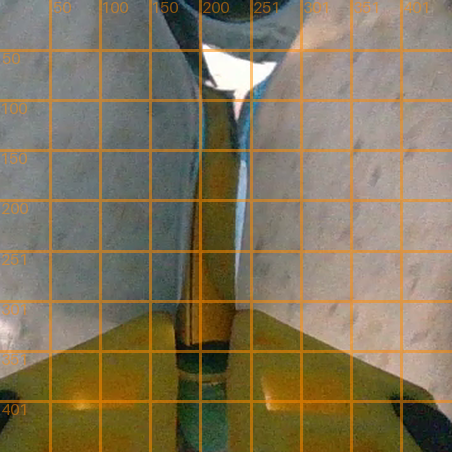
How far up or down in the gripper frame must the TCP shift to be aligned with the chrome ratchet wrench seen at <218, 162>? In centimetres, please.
3.6 cm up.
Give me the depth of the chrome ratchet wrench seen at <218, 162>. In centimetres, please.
8.0 cm.
